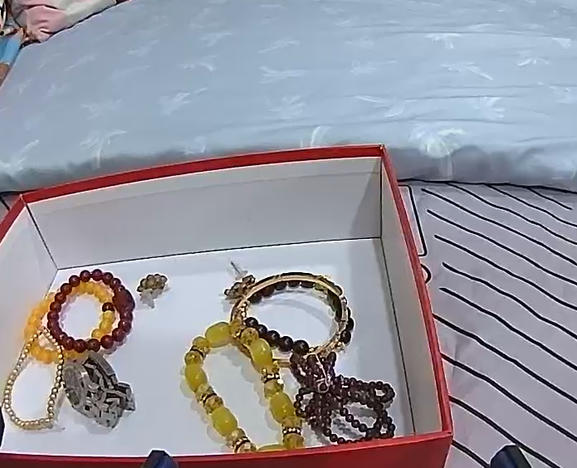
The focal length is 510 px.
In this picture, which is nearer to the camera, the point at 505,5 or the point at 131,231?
the point at 131,231

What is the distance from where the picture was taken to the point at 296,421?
0.701ft

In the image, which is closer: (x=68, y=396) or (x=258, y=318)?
(x=68, y=396)

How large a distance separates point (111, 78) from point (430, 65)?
0.330 meters

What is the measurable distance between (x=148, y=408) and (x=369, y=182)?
0.566ft

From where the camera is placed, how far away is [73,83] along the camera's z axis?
0.541 meters

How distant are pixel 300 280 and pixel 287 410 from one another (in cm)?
8.2

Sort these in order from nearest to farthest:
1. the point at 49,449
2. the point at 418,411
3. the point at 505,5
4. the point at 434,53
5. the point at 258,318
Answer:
1. the point at 418,411
2. the point at 49,449
3. the point at 258,318
4. the point at 434,53
5. the point at 505,5

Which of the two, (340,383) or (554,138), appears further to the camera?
(554,138)

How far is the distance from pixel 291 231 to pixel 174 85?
0.242 m

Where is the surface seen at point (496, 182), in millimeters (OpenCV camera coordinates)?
(145, -41, 343)

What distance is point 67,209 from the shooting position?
303 millimetres

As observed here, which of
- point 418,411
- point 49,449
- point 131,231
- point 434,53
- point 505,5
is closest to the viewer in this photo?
point 418,411

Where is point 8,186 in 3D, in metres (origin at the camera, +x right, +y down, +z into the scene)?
(-0.249, -0.052, 0.412)

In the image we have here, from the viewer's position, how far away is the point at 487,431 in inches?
7.94

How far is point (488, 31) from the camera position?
1.831 ft

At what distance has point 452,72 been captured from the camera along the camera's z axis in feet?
1.461

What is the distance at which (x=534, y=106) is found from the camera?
38.5cm

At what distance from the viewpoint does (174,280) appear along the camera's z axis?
30.9 centimetres

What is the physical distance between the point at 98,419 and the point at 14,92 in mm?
508

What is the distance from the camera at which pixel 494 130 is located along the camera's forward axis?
0.346 meters

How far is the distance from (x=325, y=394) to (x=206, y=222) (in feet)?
0.453

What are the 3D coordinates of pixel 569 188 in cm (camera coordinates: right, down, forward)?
(19.9, -4.0, 33.2)
